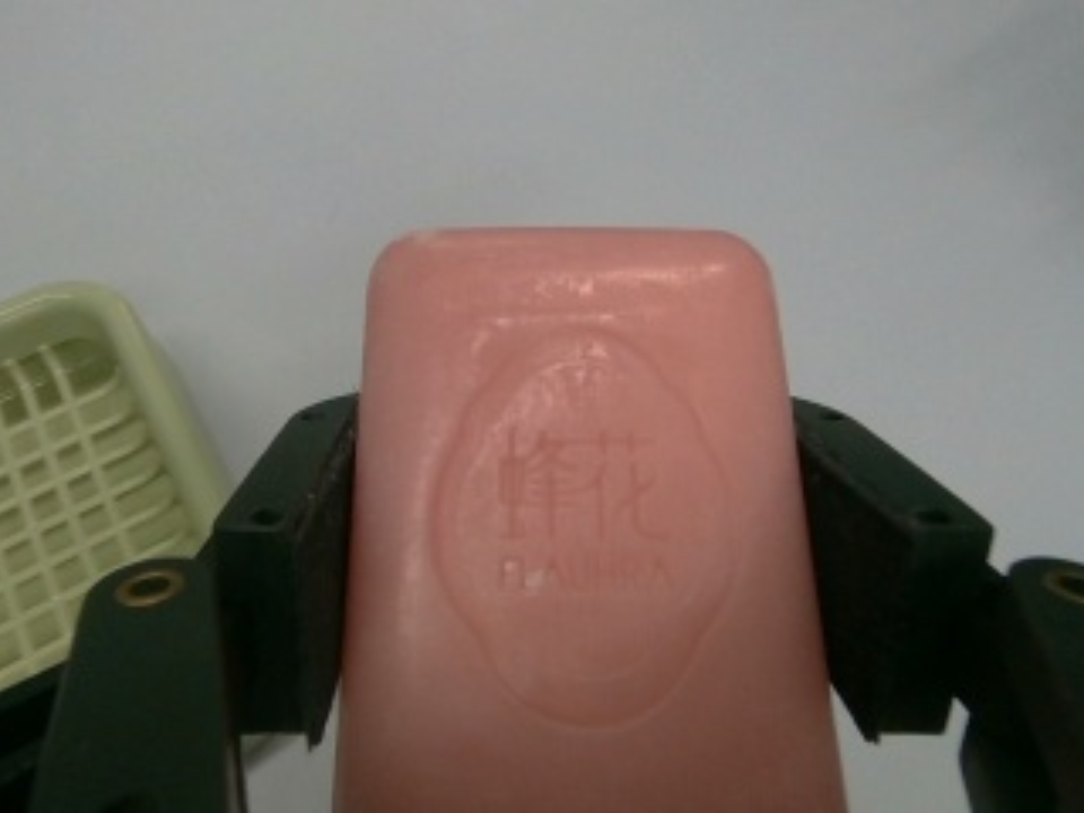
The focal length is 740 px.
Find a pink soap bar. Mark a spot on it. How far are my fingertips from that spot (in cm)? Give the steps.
Where the fingertips would meet: pixel (547, 455), depth ≈ 11.4 cm
Pink soap bar: pixel (587, 645), depth ≈ 7.4 cm
Forward = object depth - fingertip depth = 7.4 - 11.4 = -4.0 cm
Right of the fingertips ≈ 0.1 cm
Down from the fingertips ≈ 1.7 cm
Total distance = sqrt(forward^2 + right^2 + down^2) = sqrt((-4.0)^2 + 0.1^2 + 1.7^2) = 4.3 cm
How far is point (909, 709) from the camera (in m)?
0.073
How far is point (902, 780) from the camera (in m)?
0.165
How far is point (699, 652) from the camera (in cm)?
7.4
